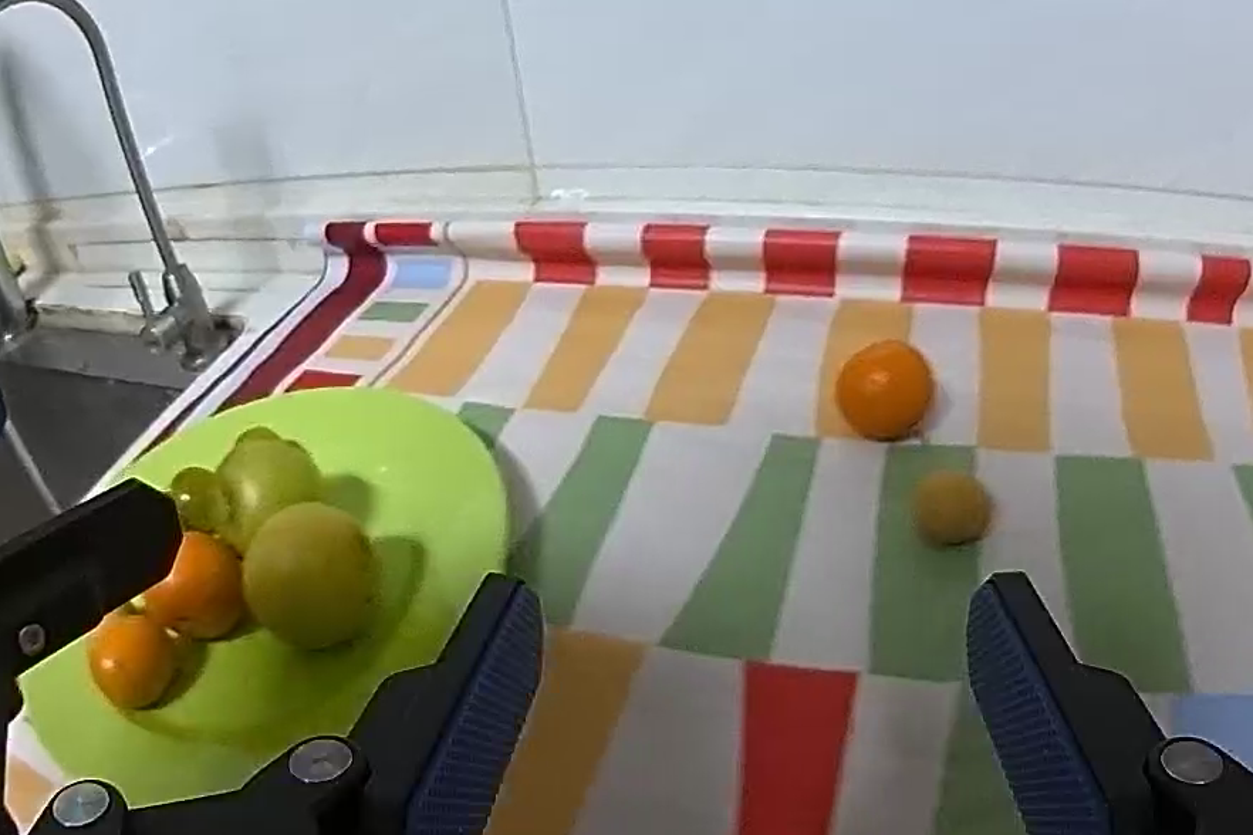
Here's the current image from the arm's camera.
Any idea how wide the smaller orange at pixel <887, 378> is? -> 40 mm.
Tell me the distance between the camera and the large yellow-green fruit at pixel <311, 570>. -> 253 mm.
what is distance of the smaller orange at pixel <887, 378> to the camera -> 341 mm.
